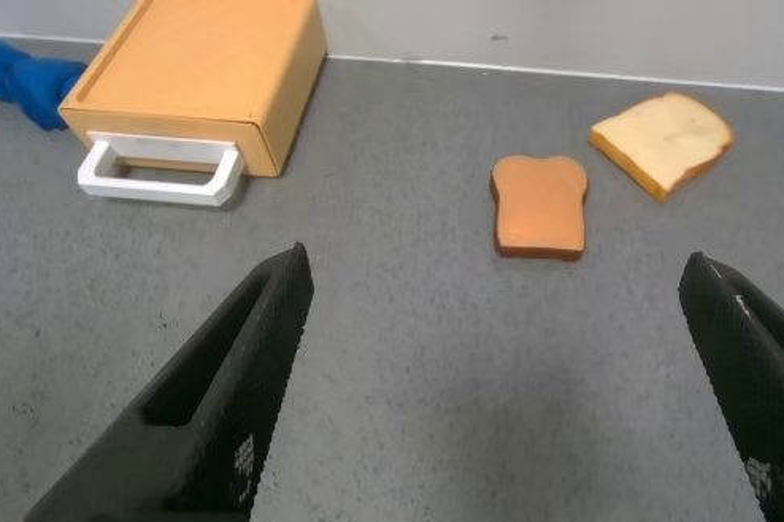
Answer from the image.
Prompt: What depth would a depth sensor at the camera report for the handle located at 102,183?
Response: 481 millimetres from the camera.

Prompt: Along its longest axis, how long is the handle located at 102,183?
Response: Maybe 152 millimetres.

